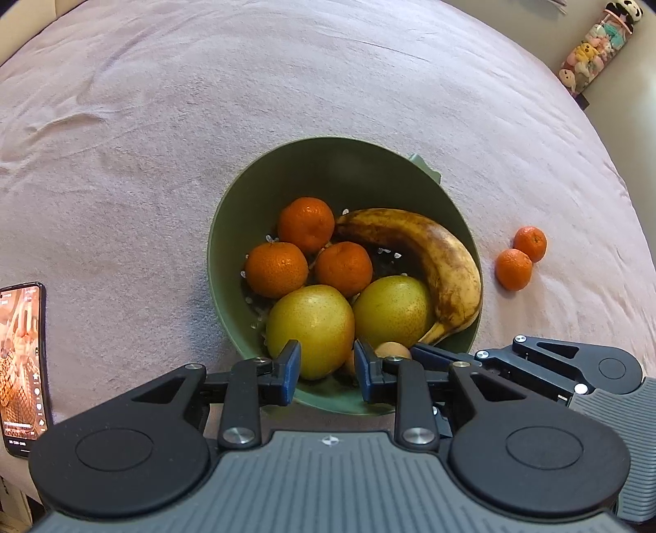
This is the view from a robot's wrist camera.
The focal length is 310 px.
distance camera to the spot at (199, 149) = 10.6 inches.
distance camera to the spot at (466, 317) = 7.3 inches.
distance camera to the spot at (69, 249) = 7.8 inches.
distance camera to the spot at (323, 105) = 13.4 inches.
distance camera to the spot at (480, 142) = 15.8 inches.
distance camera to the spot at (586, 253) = 15.1 inches.
